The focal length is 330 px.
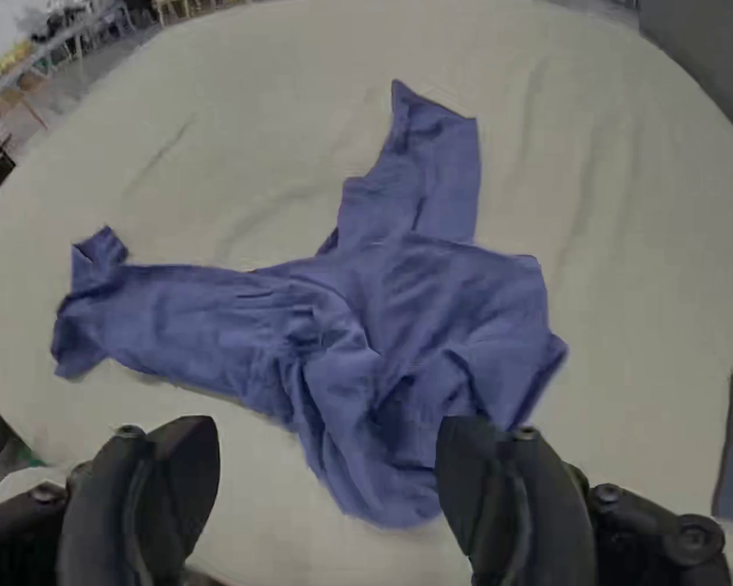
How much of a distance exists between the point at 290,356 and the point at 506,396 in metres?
0.158

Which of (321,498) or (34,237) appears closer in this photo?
(321,498)

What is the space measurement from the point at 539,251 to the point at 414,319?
14.2 centimetres

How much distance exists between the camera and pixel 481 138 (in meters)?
0.363

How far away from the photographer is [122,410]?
0.779ft

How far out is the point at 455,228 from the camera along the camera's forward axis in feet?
0.981

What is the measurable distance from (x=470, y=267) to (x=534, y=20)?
88.0 cm

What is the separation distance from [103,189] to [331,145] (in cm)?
37.6

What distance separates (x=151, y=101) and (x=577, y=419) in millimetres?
861

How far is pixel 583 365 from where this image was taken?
0.759ft

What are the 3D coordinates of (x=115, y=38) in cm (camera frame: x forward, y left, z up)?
(357.2, 445.2, 465.0)

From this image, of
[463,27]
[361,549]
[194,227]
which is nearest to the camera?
[361,549]

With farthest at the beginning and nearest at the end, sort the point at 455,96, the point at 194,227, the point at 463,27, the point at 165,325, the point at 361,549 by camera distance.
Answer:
the point at 463,27
the point at 455,96
the point at 194,227
the point at 165,325
the point at 361,549

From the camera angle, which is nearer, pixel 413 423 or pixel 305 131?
pixel 413 423

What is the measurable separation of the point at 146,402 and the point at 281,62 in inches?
24.41

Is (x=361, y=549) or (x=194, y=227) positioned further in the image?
(x=194, y=227)

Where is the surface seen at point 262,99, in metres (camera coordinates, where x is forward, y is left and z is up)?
(0.453, 0.161, 0.312)

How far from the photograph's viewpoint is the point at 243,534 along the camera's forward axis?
0.624 feet

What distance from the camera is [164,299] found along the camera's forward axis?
0.276m

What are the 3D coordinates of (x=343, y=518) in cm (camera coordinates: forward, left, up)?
(19.6, 1.2, -15.7)

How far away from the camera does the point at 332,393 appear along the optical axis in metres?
0.217

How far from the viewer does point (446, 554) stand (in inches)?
7.03

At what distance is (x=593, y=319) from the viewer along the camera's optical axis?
9.76 inches
